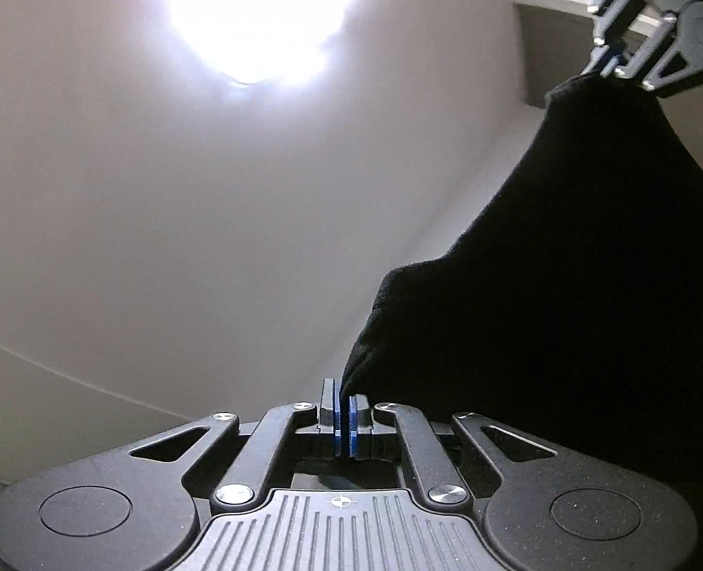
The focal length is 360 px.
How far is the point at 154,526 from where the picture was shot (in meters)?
0.045

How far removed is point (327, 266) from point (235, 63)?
2.878 ft

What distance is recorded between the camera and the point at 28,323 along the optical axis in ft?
2.297

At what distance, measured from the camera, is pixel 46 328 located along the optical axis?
0.748 meters

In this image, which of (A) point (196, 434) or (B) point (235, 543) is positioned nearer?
(B) point (235, 543)

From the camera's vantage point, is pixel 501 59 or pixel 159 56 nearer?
pixel 159 56

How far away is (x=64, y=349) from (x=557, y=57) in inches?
116.18

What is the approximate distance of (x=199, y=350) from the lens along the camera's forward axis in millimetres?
1199

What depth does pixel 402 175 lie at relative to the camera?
5.032 feet

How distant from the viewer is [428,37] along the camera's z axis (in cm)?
124.0

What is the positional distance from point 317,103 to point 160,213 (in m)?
0.624

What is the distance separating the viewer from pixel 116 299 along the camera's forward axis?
0.895m

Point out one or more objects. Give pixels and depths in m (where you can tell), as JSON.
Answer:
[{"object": "pale ceiling", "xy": [146, 208], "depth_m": 0.862}, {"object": "glaring lamp", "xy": [254, 18], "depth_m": 0.792}, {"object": "black cloth", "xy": [584, 305]}]

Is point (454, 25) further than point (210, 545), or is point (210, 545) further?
point (454, 25)

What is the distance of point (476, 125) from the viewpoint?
1737 mm

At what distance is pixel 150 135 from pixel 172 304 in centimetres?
54.0

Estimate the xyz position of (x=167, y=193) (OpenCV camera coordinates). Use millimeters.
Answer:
(-514, -263, 888)

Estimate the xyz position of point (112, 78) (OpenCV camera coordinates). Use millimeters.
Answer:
(-583, -523, 628)
